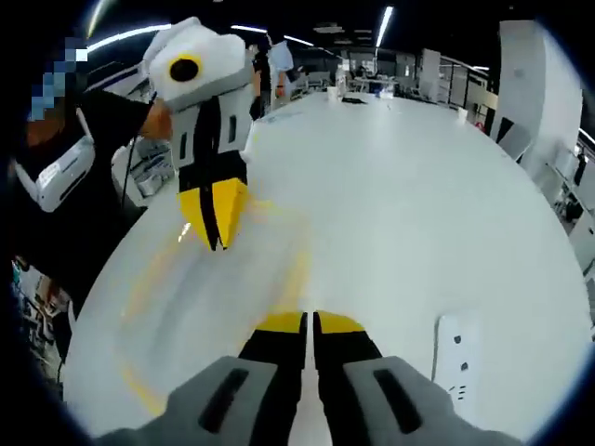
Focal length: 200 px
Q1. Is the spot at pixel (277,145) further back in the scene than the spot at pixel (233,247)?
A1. yes

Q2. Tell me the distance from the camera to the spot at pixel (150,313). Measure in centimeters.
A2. Roughly 17.6cm.

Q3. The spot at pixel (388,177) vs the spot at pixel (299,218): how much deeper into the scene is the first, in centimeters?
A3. Around 6.1cm, I think.

